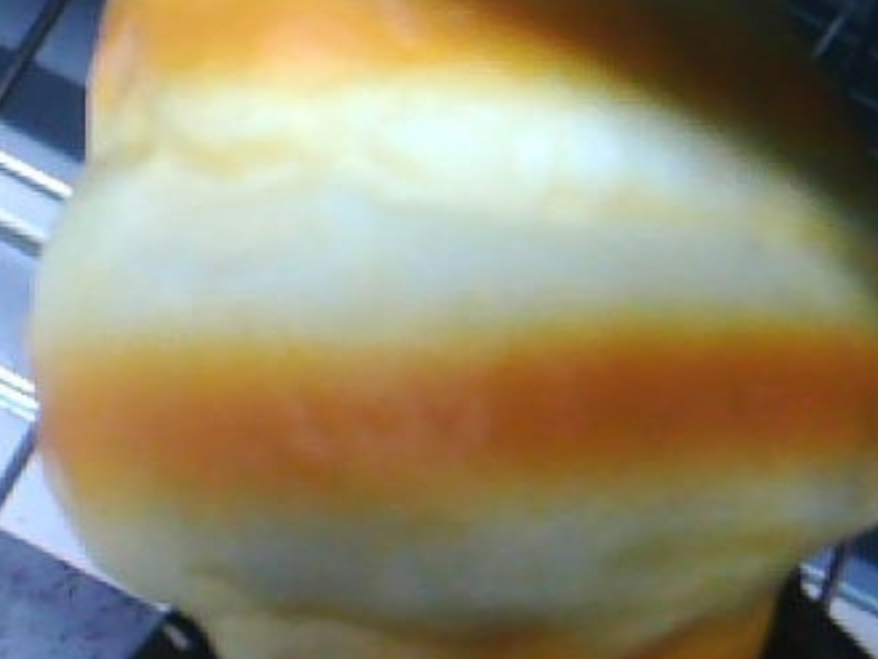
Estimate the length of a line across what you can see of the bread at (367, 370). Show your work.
Real span ≈ 6.3 cm
Opposite edges: (68, 503), (864, 150)
Span in pixels = √((864 - 68)² + (503 - 150)²) = 871 px
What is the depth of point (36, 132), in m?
0.19
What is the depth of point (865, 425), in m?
0.09
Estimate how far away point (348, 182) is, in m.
0.08
